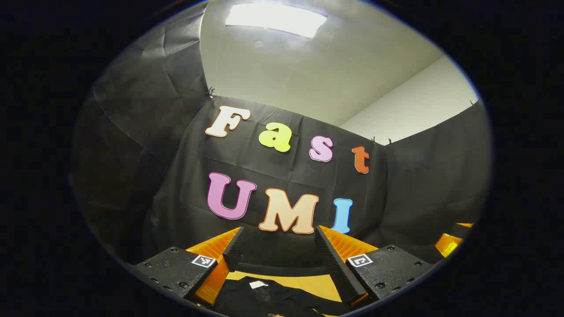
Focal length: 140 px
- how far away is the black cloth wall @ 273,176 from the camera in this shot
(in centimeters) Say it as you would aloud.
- Eighty-two centimetres
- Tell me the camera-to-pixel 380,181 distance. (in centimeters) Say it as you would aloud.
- Seventy-nine centimetres
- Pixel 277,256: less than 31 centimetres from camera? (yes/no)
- No
